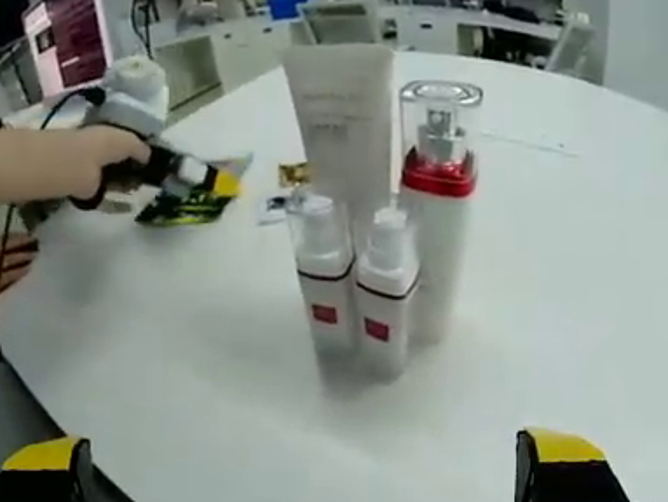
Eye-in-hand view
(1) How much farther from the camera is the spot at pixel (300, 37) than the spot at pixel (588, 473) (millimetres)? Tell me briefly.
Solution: About 2190 millimeters.
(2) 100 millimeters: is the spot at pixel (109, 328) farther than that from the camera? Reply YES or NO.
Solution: YES
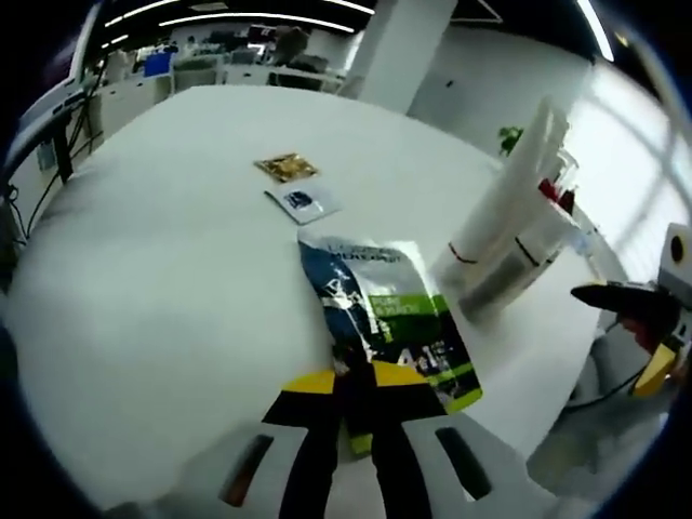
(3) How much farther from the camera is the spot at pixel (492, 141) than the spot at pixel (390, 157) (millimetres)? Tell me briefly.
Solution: About 1655 millimeters.
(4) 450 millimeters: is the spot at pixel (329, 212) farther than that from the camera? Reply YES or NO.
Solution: NO
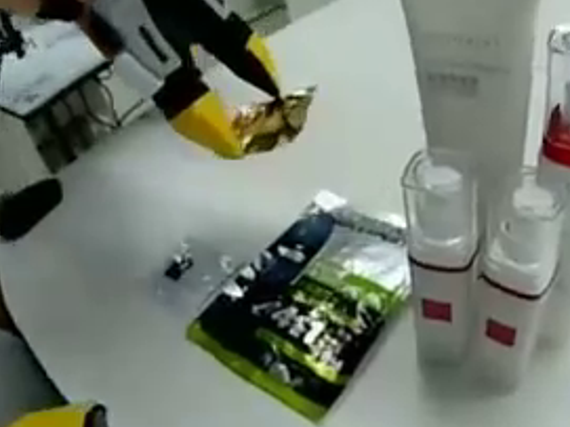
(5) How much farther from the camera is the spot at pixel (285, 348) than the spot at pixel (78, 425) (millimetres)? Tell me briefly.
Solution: About 172 millimeters.
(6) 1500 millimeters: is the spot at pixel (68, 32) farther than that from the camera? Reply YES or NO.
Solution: NO
